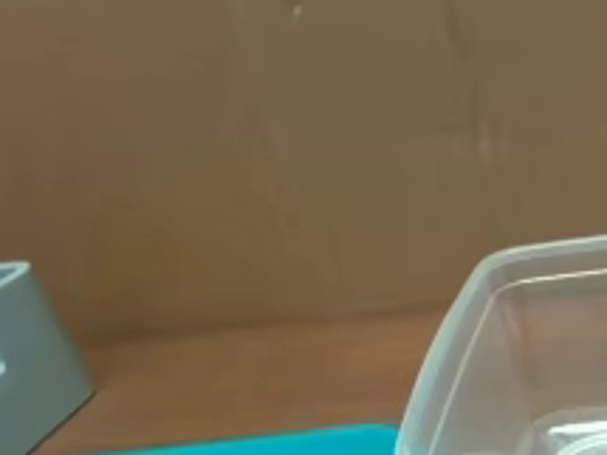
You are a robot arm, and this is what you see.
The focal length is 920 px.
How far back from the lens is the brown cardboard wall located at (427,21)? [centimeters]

59.2 centimeters

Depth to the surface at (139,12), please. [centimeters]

66.8 centimeters

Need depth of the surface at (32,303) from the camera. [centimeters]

65.6 centimeters

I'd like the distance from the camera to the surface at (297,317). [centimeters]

71.4 centimeters

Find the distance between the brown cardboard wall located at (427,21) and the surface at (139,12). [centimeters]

20.1 centimeters

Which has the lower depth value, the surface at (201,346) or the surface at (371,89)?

The surface at (371,89)

